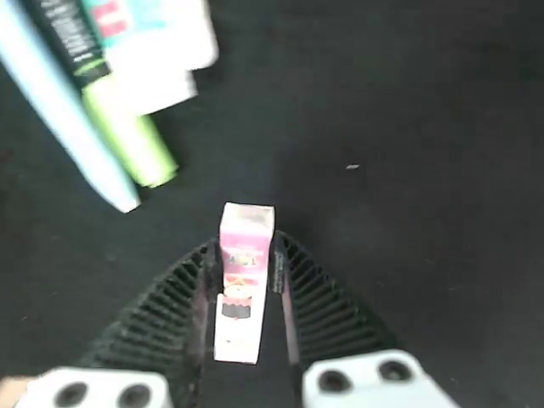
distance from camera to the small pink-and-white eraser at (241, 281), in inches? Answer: Somewhere near 5.1 inches.
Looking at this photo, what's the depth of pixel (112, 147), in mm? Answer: The camera is 149 millimetres from pixel (112, 147).
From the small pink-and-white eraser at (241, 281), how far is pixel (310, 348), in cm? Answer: ~4.6 centimetres
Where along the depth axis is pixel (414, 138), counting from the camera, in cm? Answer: Estimated at 15.1 centimetres.
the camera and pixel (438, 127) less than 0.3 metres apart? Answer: yes
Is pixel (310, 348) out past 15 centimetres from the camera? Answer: no
